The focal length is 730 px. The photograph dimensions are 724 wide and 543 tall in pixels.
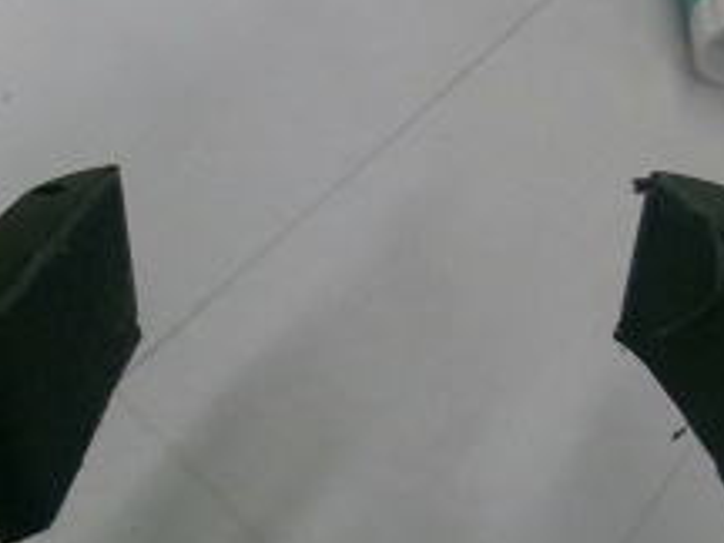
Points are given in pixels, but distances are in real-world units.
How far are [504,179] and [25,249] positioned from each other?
4.53 inches

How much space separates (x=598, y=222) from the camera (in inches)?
6.59

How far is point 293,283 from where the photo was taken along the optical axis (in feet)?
0.50

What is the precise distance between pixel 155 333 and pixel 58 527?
4.0cm

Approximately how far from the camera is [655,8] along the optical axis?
20.0cm

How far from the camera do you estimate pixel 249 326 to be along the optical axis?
0.483ft

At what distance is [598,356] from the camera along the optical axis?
152mm

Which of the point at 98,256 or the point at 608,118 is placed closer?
the point at 98,256

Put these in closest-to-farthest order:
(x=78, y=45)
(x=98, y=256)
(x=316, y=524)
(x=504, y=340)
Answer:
(x=98, y=256)
(x=316, y=524)
(x=504, y=340)
(x=78, y=45)

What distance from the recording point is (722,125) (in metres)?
0.18

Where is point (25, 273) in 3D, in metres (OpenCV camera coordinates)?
(-0.037, 0.000, 0.077)

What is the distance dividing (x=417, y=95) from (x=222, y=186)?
53 millimetres

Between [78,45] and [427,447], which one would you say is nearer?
[427,447]

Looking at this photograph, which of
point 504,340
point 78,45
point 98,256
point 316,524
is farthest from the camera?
point 78,45

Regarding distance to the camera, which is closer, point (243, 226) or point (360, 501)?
point (360, 501)

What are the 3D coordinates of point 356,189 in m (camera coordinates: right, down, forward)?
(-0.001, -0.018, 0.165)

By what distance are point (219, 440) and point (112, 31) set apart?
107 mm

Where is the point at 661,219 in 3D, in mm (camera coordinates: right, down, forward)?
(41, -7, 101)

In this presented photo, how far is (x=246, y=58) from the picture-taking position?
0.18 metres

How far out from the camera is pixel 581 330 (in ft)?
0.51

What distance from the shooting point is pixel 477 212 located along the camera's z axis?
0.17 metres

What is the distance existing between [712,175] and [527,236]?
51 millimetres

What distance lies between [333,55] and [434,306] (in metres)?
0.07
